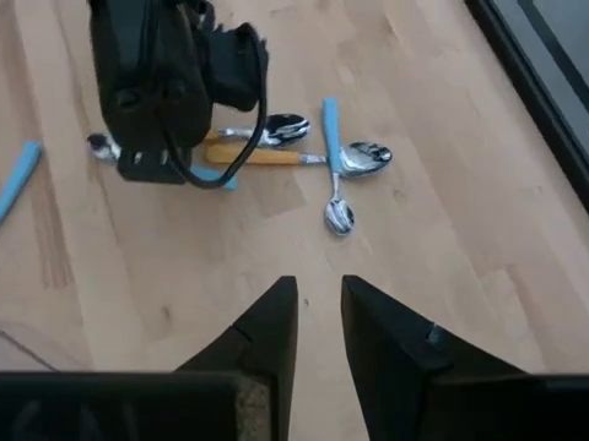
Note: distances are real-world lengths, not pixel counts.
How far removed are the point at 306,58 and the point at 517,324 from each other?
0.367m

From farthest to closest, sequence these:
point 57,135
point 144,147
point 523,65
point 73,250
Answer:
point 523,65 → point 57,135 → point 73,250 → point 144,147

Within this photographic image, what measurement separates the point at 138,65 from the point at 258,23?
311mm

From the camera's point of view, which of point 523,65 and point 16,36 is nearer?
point 16,36

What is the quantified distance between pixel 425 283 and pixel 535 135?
0.235 meters

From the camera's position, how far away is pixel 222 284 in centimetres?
37.5

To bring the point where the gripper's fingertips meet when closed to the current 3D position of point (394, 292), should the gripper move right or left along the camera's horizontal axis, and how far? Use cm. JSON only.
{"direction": "right", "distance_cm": 9.2}

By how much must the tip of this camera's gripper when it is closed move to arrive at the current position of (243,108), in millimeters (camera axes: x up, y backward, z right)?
(112, -217, -48)

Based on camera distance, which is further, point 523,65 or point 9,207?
point 523,65

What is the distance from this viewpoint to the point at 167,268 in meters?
0.373

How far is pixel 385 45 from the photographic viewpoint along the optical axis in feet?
1.596

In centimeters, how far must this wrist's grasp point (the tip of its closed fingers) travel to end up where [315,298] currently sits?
27.9

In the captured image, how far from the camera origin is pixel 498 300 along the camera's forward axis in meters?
0.405

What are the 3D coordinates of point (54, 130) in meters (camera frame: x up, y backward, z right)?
(0.094, -0.401, -0.250)

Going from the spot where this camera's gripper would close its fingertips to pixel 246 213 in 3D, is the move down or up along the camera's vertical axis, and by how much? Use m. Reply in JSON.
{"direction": "up", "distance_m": 0.026}

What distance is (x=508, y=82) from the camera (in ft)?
1.617

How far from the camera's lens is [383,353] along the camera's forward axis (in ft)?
0.245

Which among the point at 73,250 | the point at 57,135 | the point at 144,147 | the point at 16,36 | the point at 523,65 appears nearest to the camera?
the point at 144,147

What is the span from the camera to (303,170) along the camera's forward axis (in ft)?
1.385

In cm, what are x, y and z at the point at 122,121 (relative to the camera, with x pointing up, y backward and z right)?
(5.6, -22.0, -9.8)

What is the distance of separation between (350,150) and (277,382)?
0.377 metres

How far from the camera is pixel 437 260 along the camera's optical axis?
1.345 ft

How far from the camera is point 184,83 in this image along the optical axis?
0.216 metres

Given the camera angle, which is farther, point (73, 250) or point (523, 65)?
point (523, 65)

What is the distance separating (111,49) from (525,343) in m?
0.432

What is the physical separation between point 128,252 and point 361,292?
1.083 ft

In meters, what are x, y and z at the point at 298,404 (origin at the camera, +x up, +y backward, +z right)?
(-0.165, -0.352, 0.004)
